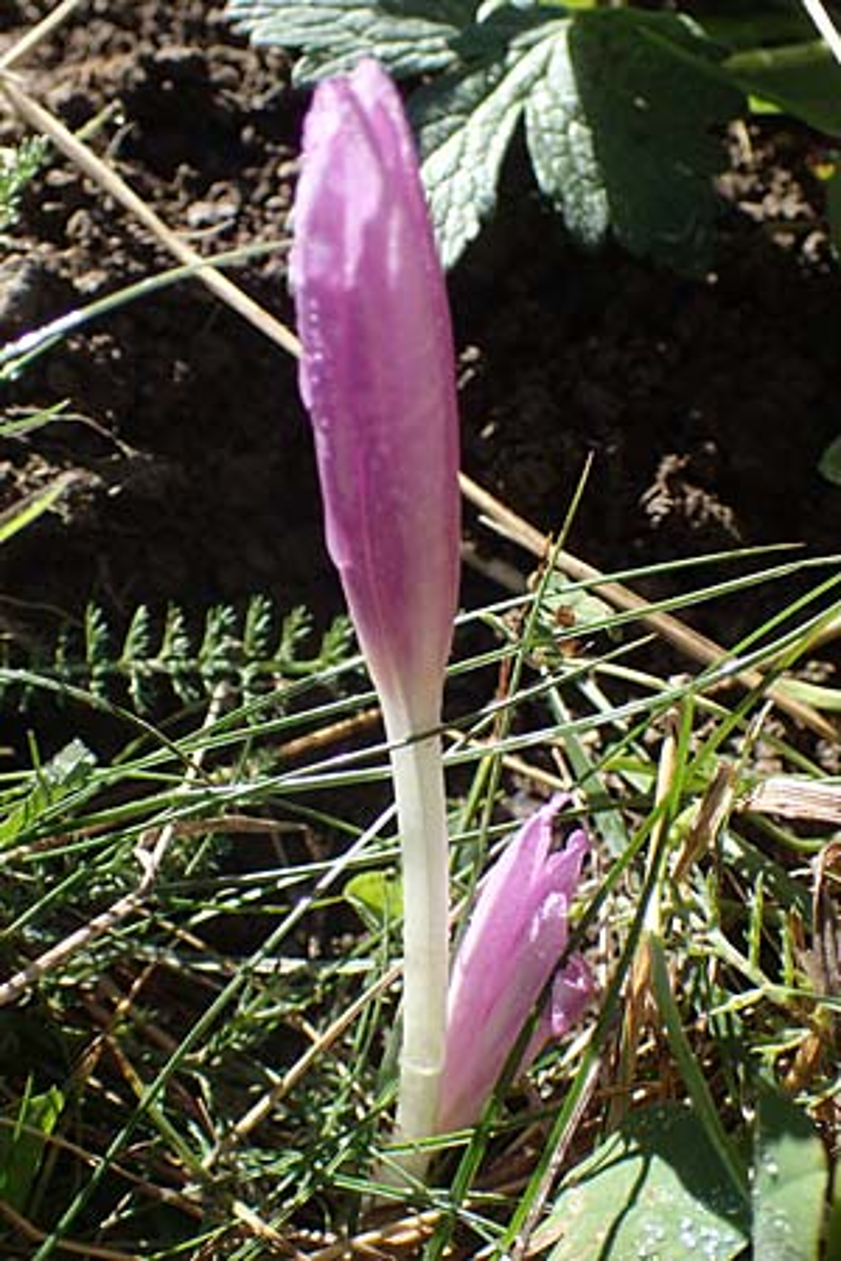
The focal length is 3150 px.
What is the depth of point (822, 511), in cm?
54.8
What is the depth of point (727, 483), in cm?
55.1
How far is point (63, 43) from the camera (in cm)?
60.2
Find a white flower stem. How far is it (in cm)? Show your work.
Pixel: (421, 940)
Endpoints: (421, 1175), (427, 738)
Apparent size = √((427 - 421)² + (1175 - 738)²) = 437 px
Physical size ≈ 5.6 cm
Depth = focal length × physical size / apparent size = 3150 × 5.6 / 437 = 40.4 cm
